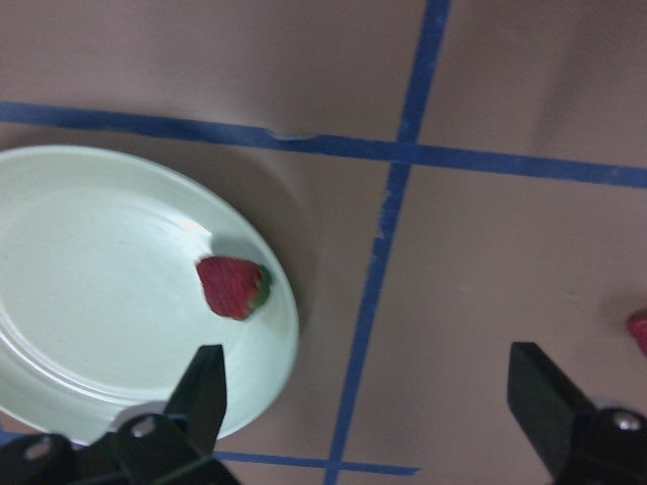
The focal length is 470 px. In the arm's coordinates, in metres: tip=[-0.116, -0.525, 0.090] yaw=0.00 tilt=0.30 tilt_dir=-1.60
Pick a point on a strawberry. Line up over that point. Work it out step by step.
Strawberry: pixel (235, 283)
Where the gripper would land: (358, 229)
Gap right in the picture ≈ -0.059 m
Gap up in the picture ≈ -0.013 m
Picture right, in the arm's axes = (cos(yaw), sin(yaw)) = (cos(0.00), sin(0.00)) = (1.000, 0.000)
Picture up, in the arm's axes = (-sin(yaw), cos(yaw)) = (0.000, 1.000)
Move = gap right * picture right + gap up * picture up = -0.059 * (1.000, 0.000) + (-0.013) * (0.000, 1.000) = (-0.059, -0.013) m
Target = tip + move = (-0.116, -0.525) + (-0.059, -0.013) = (-0.175, -0.538) m
Distance to move = sqrt((-0.059)^2 + (-0.013)^2) = 0.060 m
Lined up before moving (within 0.02 m)? 0.060 >= 0.02, so no
